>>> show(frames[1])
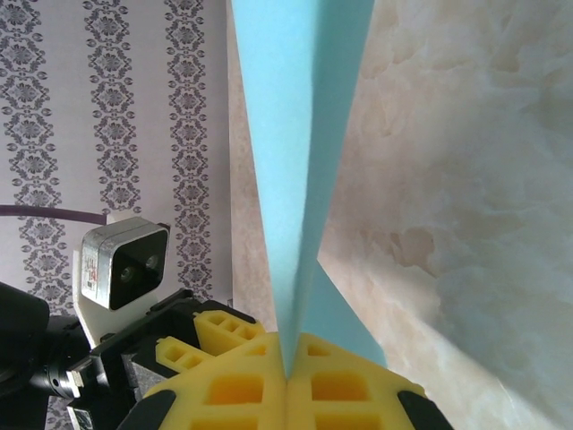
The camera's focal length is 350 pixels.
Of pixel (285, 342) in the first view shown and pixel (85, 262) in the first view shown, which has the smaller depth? Pixel (285, 342) in the first view shown
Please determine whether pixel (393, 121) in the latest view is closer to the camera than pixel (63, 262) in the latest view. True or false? True
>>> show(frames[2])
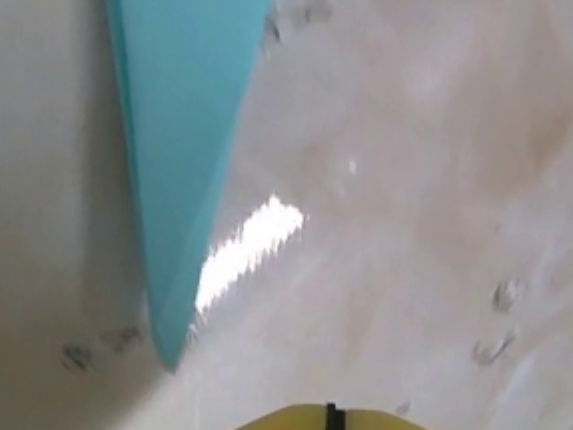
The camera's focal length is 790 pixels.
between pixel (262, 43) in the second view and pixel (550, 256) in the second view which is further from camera Pixel (550, 256) in the second view
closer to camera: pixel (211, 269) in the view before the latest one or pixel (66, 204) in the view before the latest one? Pixel (66, 204) in the view before the latest one
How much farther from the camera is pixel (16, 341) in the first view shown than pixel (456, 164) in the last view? 2.9 inches
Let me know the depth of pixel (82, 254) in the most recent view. 4.1 inches
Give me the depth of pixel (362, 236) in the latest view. 5.1 inches
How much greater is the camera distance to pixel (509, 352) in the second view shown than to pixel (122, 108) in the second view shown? 2.0 inches
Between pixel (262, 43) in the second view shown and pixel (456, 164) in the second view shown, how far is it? 1.8 inches
